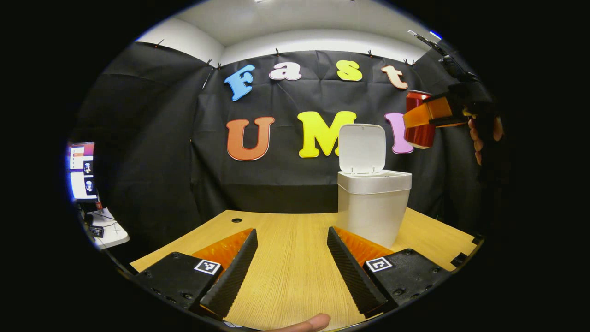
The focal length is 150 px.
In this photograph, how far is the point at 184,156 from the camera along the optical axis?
2.302 ft

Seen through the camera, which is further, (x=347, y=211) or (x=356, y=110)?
(x=356, y=110)

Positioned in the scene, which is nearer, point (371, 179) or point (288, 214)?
point (371, 179)

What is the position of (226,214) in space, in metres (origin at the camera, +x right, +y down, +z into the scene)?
(-0.338, 0.260, 0.657)

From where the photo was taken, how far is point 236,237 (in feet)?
0.394

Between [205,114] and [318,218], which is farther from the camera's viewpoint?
[205,114]

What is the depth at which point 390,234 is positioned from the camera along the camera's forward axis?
305 millimetres

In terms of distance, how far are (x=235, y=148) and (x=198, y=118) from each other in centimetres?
38.3

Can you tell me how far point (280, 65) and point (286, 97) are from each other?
0.342m

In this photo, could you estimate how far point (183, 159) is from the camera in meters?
0.698

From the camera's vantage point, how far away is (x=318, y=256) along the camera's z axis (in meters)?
0.344

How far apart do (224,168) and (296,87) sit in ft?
2.247

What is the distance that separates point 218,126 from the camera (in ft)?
2.505

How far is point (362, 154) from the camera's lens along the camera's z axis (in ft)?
1.536

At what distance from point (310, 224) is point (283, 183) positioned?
0.886 feet

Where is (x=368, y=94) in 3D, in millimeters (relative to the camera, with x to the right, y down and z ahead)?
(502, -571, 776)

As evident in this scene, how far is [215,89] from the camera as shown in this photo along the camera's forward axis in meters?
0.779

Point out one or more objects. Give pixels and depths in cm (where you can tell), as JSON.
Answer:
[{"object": "screen", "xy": [80, 170]}, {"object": "white garbage bin", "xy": [374, 207], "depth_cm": 30.2}, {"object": "wooden desk", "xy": [290, 258], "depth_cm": 34.0}, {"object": "red pop can", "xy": [418, 133]}, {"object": "small white side table", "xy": [108, 233]}]
